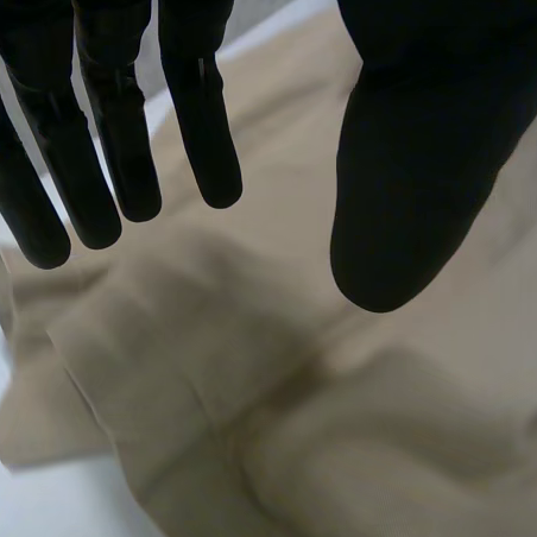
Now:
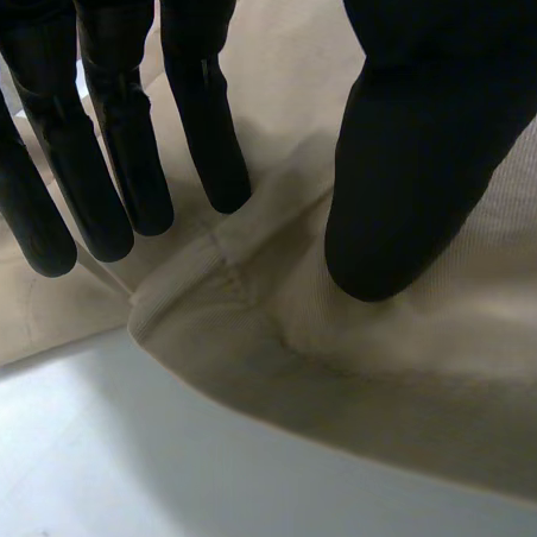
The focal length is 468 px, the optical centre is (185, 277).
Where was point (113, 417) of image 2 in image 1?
[120, 523]
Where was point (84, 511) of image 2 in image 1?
out of view
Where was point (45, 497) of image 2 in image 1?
out of view
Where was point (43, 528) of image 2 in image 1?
out of view
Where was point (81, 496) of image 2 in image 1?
out of view
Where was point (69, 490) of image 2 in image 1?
out of view
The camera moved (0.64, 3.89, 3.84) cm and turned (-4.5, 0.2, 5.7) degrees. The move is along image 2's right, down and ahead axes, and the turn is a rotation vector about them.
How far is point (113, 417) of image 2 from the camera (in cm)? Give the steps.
Match in image 1: (120, 523)
Lens distortion: small
With the camera's turn undone = (120, 523) rotated by (4.5, -0.2, -5.7) degrees = (143, 483)
Shift in y = 483 − 417 = 66 px
Pixels from centre = 483 − 277 = 206 px
Depth = (focal length × move down − pixels from centre × move ahead) / shift = (468 × 3.89 − 206 × 3.84) / 66 = (1820.52 − 791.04) / 66 = 1029.48 / 66 = 15.6 cm
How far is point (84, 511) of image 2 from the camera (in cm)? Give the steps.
Match in image 1: out of view, so can't triangulate
Depth by eye ≈ 13.2 cm
